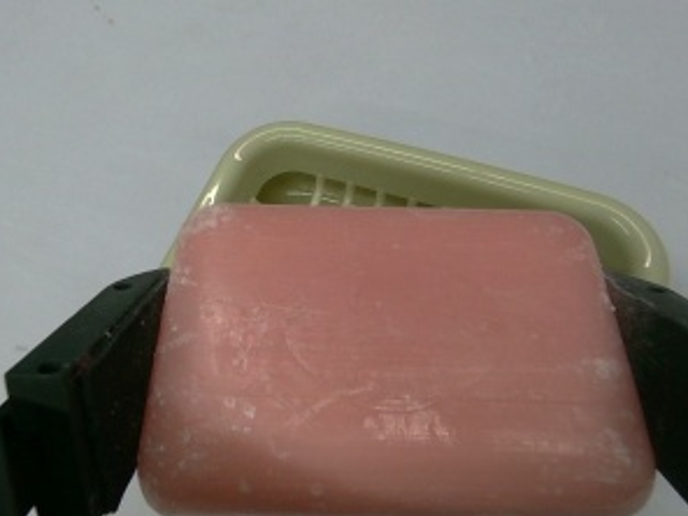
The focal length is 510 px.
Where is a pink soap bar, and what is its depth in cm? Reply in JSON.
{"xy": [391, 382], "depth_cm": 7.2}
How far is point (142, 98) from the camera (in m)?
0.209
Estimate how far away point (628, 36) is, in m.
0.188
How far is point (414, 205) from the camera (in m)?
0.149
